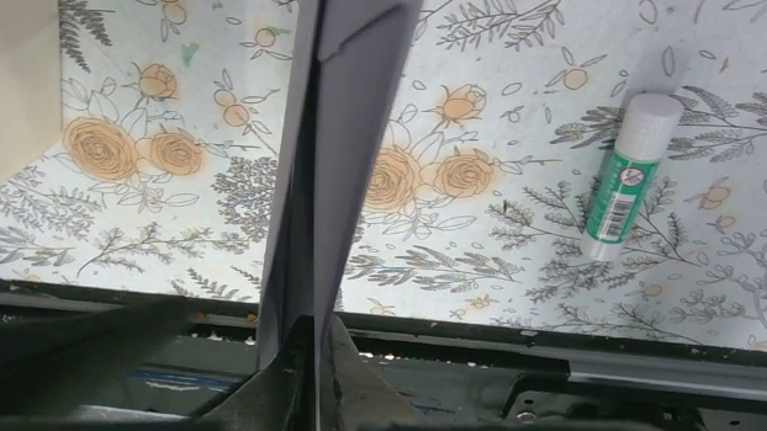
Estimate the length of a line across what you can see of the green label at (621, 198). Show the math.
True span ~ 1.9 cm
Endpoints: (598, 189), (639, 206)
Apparent span = sqrt((639 - 598)**2 + (206 - 189)**2) = 44 px
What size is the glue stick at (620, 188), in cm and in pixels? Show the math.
True span ~ 8.3 cm
Endpoints: (590, 258), (661, 95)
Apparent span = sqrt((661 - 590)**2 + (258 - 95)**2) = 178 px
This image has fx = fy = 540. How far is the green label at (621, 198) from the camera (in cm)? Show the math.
Depth = focal length * true span / apparent span = 540 * 1.9 / 44 = 23.3 cm
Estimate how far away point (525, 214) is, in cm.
27.6
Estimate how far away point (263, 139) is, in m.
0.263
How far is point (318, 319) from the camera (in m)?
0.115
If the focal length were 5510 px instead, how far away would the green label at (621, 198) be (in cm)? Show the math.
Depth = focal length * true span / apparent span = 5510 * 1.9 / 44 = 237.9 cm
